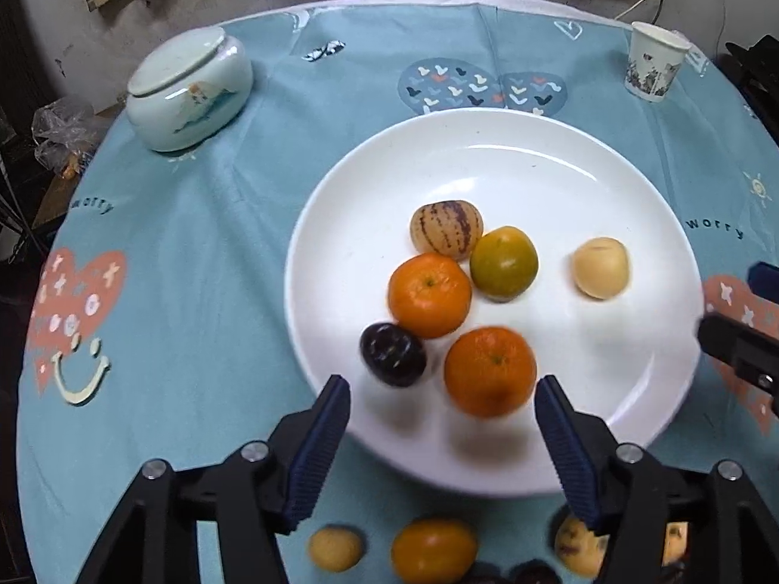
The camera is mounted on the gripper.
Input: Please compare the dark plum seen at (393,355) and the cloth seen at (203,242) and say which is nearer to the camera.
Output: dark plum
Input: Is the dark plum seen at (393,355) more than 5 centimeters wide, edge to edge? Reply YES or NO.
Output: NO
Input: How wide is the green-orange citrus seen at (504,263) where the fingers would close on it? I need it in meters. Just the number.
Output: 0.040
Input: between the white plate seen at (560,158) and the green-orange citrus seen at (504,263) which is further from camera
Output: white plate
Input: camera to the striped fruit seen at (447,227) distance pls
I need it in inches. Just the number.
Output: 7.7
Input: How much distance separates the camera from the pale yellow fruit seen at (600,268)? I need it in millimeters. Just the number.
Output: 202
